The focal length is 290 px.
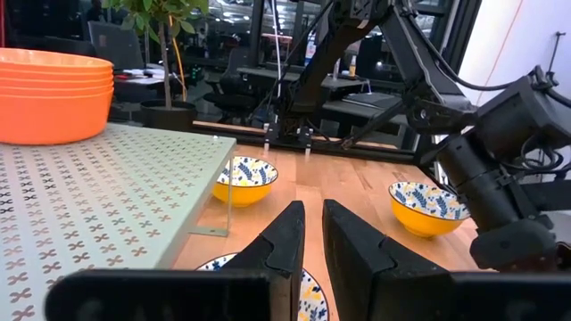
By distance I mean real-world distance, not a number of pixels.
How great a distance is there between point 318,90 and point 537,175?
0.439 metres

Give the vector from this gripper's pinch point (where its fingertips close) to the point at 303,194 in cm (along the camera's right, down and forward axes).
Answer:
(1.9, 3.9, 42.4)

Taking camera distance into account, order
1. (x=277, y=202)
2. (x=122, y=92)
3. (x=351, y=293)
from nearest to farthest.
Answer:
(x=351, y=293) < (x=277, y=202) < (x=122, y=92)

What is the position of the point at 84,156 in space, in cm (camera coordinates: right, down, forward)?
(-17.7, -0.6, 24.9)

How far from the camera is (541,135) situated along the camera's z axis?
11.04 inches

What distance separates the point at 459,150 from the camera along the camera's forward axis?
1.096ft

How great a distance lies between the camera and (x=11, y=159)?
0.228 meters

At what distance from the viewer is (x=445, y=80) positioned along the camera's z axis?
15.14 inches

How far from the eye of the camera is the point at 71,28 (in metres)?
2.362

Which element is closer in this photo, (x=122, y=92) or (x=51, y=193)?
(x=51, y=193)

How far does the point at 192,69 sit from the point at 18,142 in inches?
117.19

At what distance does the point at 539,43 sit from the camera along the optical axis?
1685 mm

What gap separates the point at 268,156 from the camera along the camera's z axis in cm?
70.0

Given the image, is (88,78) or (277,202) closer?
(88,78)

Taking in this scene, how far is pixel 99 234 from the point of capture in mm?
156

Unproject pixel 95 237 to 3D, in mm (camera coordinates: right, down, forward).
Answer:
(-103, 40, 153)

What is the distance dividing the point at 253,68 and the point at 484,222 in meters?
1.231

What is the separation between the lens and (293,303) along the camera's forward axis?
0.199 feet

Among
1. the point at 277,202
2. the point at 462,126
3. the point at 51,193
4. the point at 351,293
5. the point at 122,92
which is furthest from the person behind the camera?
the point at 122,92

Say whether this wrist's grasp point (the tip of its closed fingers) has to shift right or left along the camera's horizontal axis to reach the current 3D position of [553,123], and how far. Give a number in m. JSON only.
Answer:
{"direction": "right", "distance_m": 0.238}

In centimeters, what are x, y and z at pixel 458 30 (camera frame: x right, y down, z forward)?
(38.0, -29.6, 63.8)

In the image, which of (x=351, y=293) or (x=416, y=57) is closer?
(x=351, y=293)

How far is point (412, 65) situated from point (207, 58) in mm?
2931

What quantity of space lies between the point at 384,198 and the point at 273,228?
1.707 feet

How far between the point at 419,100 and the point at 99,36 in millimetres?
2056

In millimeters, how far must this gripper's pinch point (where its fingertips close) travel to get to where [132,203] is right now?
136

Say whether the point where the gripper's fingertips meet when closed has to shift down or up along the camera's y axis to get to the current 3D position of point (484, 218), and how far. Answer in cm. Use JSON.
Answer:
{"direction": "down", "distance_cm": 4.1}
